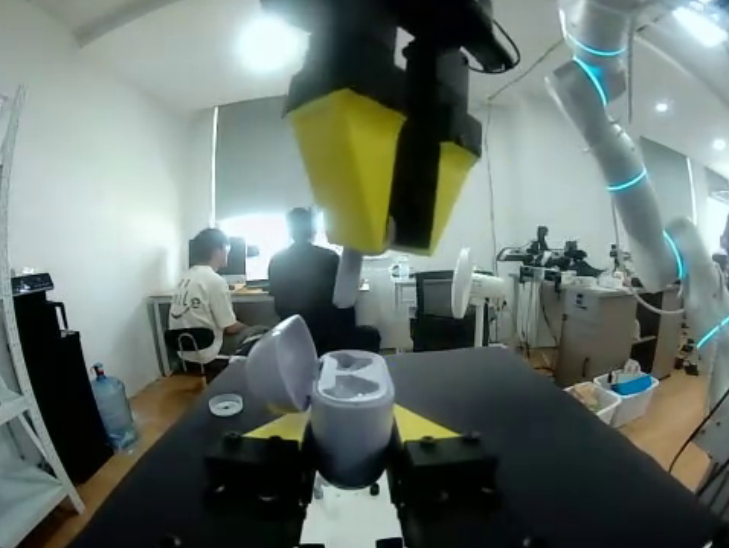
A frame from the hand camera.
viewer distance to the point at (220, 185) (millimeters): 2769
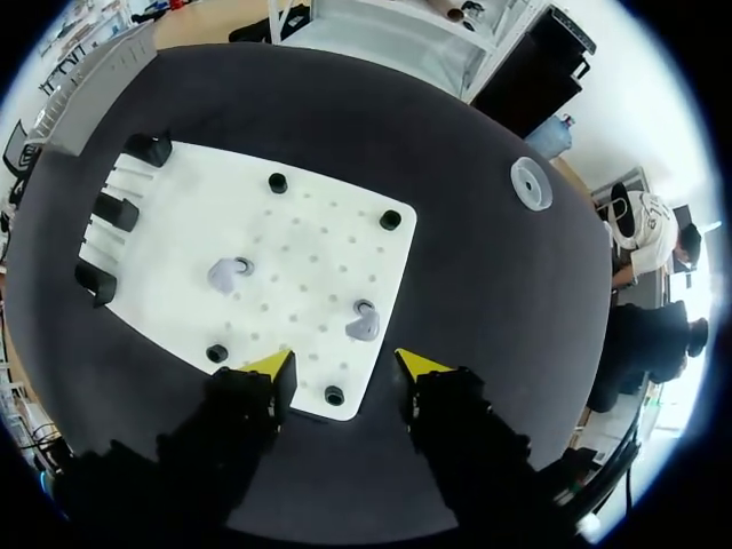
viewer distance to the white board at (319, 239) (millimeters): 157
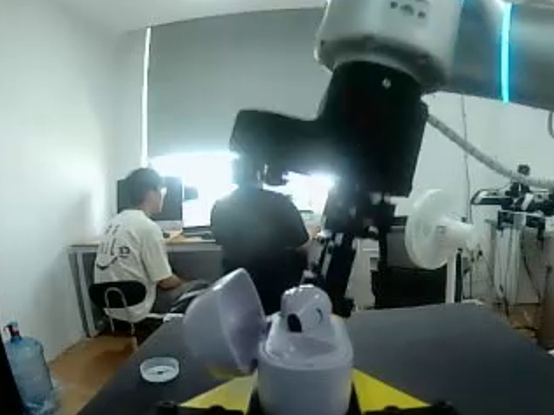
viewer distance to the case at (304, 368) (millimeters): 79
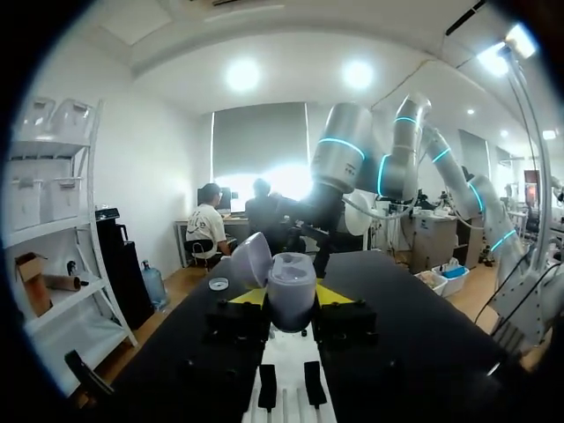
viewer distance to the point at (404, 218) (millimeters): 1976
